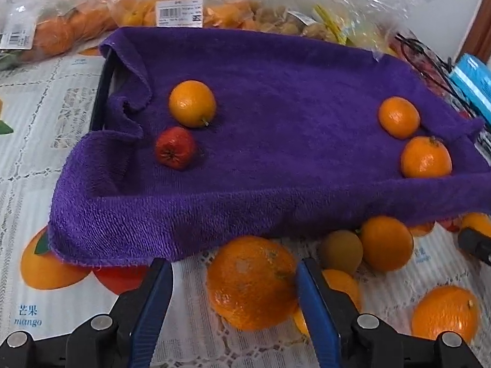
To help a person at the camera spot the large orange at x=251, y=282, should I tell them it's right or left of the small red fruit at x=175, y=147?
Right
Treating the image as a 2D array with row 0 at the bottom, is the large orange at x=251, y=282 in a higher-numbered row than the small red fruit at x=175, y=147?
No
If the image is cropped to the columns between its left edge and the small red fruit at x=175, y=147's center, is the large orange at x=251, y=282's center inside the crop?
No
Of the small red fruit at x=175, y=147 and the large orange at x=251, y=282, is the large orange at x=251, y=282 the one that isn't nearer the camera?
No
